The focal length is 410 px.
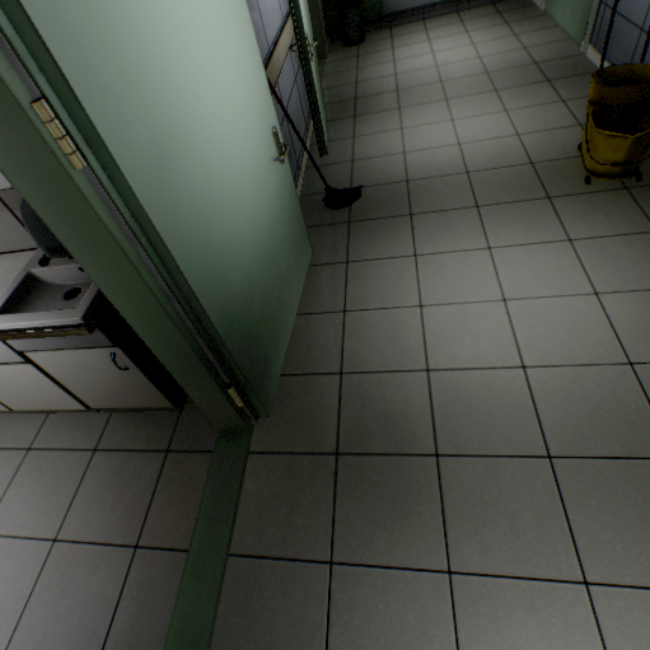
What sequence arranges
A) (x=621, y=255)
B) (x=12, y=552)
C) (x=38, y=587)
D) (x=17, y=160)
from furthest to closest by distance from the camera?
(x=621, y=255) > (x=12, y=552) > (x=38, y=587) > (x=17, y=160)

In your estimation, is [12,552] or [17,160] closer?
[17,160]

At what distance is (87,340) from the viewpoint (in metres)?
1.89

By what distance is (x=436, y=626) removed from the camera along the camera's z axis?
1645 mm

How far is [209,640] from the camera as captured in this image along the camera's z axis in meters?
1.70

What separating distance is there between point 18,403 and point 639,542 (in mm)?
3344

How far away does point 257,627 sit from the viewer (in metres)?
1.73

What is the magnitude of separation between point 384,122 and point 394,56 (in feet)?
6.42

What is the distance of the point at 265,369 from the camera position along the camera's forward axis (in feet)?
7.43

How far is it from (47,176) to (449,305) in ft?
7.35

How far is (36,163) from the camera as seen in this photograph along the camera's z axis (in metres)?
1.07

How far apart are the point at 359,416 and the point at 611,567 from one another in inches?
46.8

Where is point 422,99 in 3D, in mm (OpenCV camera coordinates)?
(1089, -2537, 4624)

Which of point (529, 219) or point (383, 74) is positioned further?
point (383, 74)

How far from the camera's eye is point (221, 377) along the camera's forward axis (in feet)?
6.47

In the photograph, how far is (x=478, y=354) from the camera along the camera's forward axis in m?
2.40

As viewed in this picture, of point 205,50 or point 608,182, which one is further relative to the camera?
point 608,182

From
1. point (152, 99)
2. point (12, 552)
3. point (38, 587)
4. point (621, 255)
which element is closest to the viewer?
point (152, 99)

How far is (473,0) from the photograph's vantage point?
20.3ft

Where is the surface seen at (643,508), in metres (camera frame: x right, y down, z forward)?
(1.32, 0.76, 1.79)

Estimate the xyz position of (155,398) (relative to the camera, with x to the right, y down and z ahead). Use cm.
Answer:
(-99, 43, 232)

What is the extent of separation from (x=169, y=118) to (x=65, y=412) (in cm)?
220

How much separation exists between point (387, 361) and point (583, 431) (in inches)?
39.6
